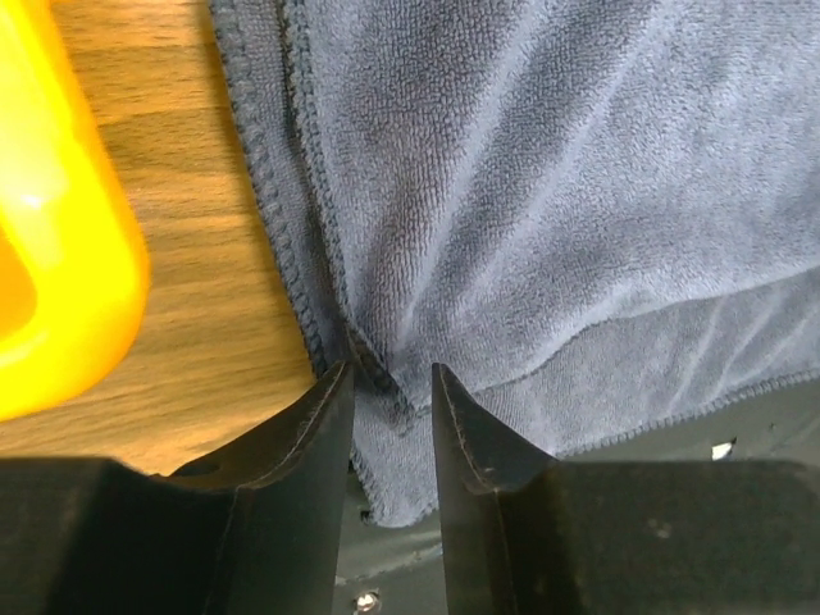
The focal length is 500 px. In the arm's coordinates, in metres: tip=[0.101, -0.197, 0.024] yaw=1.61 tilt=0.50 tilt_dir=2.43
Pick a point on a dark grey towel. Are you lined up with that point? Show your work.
Dark grey towel: at (554, 199)
Where the gripper would land: (386, 367)
Offset right in the image ≈ 0.055 m
Offset up in the image ≈ 0.046 m
Image right, in the arm's axes = (cos(yaw), sin(yaw)) = (cos(1.61), sin(1.61)) = (-0.039, 0.999)
Image up, in the arm's axes = (-sin(yaw), cos(yaw)) = (-0.999, -0.039)
Move = offset right * image right + offset up * image up = 0.055 * (-0.039, 0.999) + 0.046 * (-0.999, -0.039) = (-0.048, 0.053) m
New position = tip + move = (0.101, -0.197) + (-0.048, 0.053) = (0.053, -0.144) m
Length of the move = sqrt((-0.048)^2 + 0.053^2) = 0.072 m
Lined up (within 0.02 m)? 0.072 >= 0.02, so no
